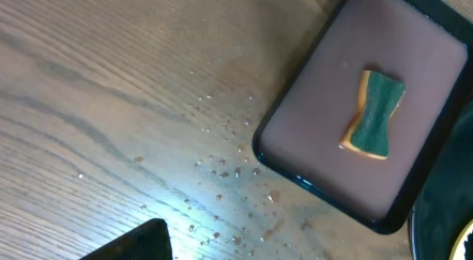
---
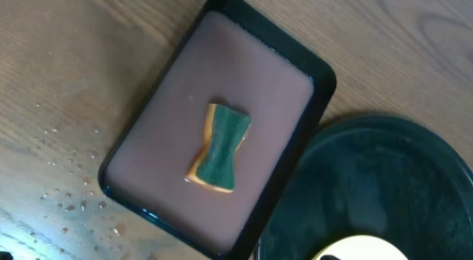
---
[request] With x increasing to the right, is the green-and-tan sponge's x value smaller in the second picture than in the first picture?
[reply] Yes
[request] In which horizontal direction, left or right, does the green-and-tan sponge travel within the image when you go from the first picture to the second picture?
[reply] Left
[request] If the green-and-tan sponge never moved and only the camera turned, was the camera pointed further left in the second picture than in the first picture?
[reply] No
